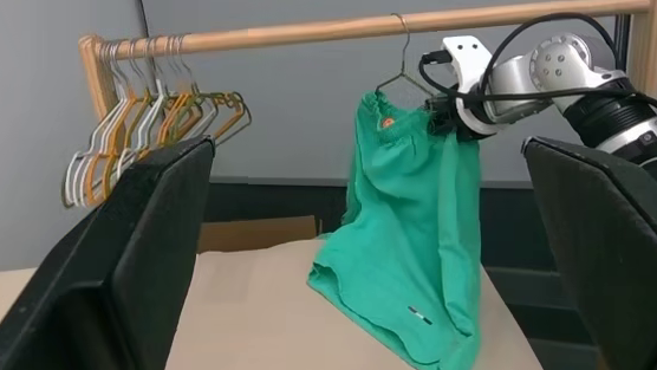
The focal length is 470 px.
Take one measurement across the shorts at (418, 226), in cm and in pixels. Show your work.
Real span: about 23.9 cm
Endpoints: (384, 344), (446, 130)
Apparent span = sqrt((446 - 384)^2 + (344 - 130)^2) = 223 px
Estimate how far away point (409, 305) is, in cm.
52.3
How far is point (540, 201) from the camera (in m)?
0.102
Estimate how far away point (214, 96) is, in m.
0.708
